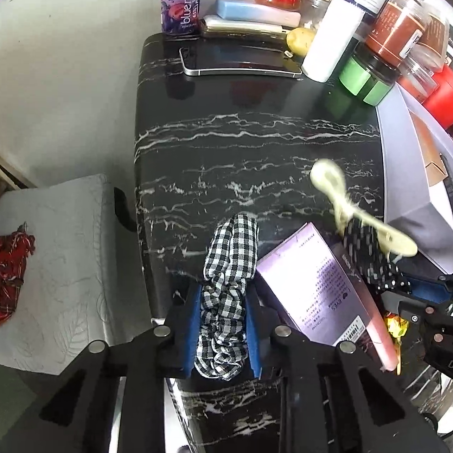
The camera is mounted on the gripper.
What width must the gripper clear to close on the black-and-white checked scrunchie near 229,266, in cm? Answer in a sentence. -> From the image, the width of the black-and-white checked scrunchie near 229,266 is estimated at 2.1 cm.
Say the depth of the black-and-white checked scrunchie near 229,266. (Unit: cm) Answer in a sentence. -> The depth of the black-and-white checked scrunchie near 229,266 is 11.3 cm.
